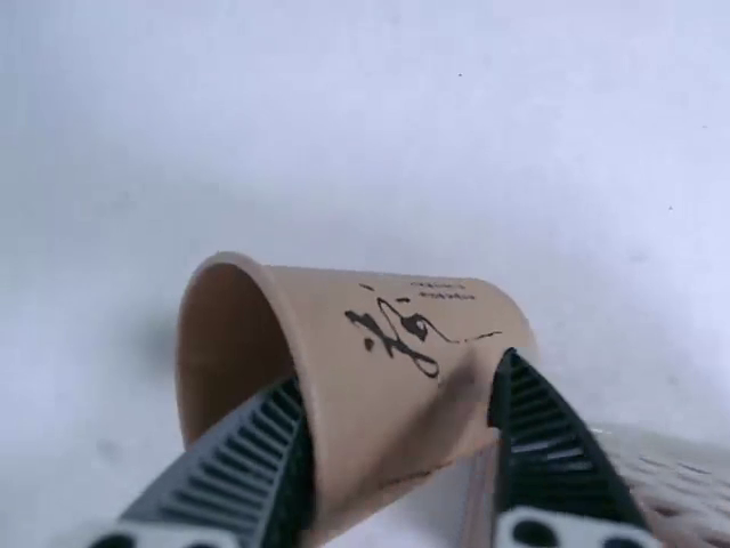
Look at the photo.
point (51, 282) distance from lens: 190 millimetres.
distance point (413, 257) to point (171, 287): 95 millimetres.
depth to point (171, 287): 195 millimetres.
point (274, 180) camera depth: 203 millimetres.
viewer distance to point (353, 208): 207 millimetres.
